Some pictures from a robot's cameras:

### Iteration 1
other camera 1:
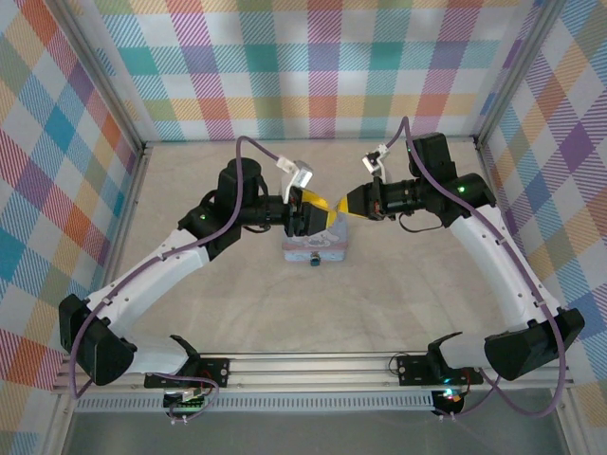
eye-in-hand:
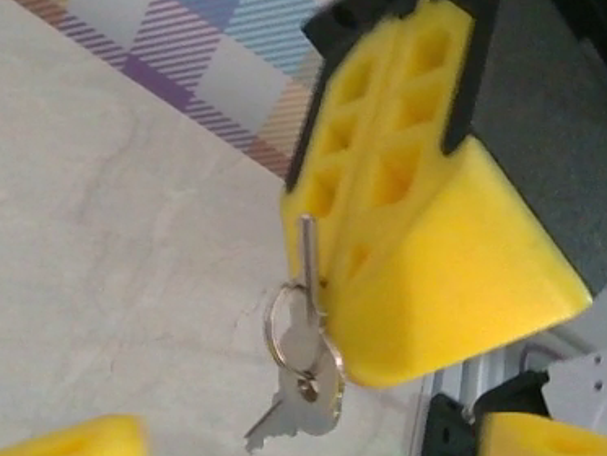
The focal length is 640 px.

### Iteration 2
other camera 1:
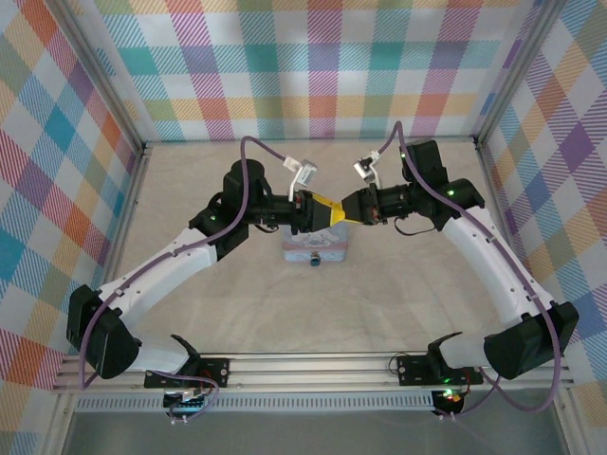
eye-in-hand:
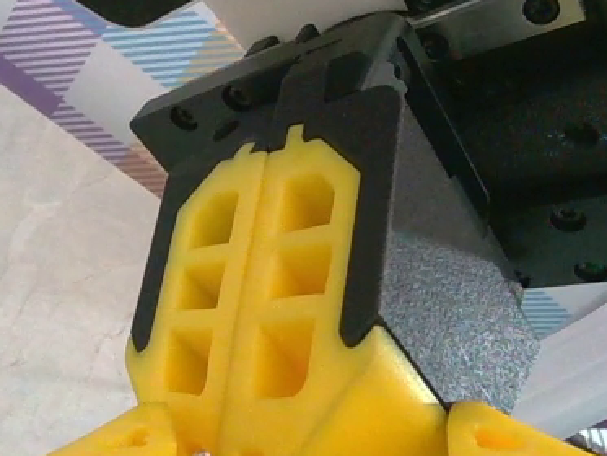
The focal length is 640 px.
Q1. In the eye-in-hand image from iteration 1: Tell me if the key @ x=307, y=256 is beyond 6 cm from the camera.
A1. Yes

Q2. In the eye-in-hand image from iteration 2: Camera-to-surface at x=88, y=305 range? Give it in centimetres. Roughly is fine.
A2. Around 52 cm

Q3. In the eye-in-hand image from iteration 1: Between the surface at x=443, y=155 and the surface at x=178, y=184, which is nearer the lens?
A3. The surface at x=443, y=155

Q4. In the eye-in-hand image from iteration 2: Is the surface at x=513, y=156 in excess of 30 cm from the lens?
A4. No

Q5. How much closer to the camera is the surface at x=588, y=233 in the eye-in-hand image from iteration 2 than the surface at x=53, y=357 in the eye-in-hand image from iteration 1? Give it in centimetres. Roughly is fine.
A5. 32 cm

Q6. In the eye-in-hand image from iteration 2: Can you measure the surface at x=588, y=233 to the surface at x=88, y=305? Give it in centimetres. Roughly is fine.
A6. Around 47 cm

